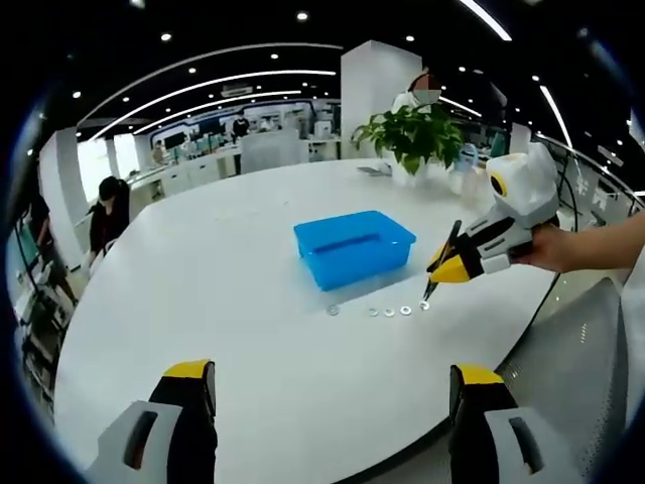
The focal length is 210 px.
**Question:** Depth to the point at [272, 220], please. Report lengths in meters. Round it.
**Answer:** 0.50 m

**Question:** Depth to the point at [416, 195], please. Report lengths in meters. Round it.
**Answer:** 0.64 m

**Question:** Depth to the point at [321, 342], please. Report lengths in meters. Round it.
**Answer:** 0.24 m

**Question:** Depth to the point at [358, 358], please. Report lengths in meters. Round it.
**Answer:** 0.22 m

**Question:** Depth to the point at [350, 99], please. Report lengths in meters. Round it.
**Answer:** 2.66 m

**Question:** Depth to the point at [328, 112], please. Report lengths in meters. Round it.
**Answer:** 4.02 m

